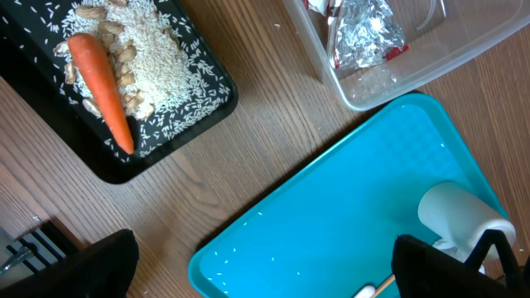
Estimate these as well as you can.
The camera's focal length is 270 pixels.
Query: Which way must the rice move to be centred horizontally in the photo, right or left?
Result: Right
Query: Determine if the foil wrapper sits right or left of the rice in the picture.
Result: Right
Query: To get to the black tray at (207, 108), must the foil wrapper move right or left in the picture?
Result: Left
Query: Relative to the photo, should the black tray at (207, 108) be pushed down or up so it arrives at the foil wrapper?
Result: Up
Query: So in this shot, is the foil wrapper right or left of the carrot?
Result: Right
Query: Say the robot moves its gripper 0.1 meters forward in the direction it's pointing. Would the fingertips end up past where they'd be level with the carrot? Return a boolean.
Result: False
